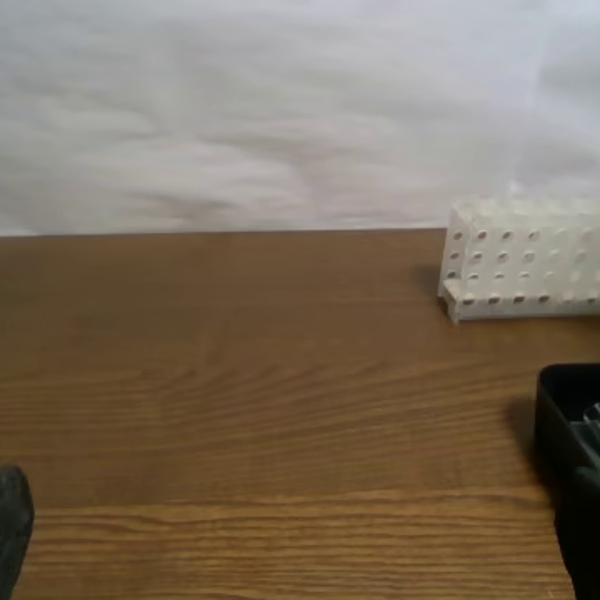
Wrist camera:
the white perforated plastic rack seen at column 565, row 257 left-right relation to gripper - Right.
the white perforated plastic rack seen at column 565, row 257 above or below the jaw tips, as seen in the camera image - Above.
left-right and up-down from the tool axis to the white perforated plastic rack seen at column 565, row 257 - Right by 20.8 cm, then down by 9.4 cm.
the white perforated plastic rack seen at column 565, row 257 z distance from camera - 45.0 cm.
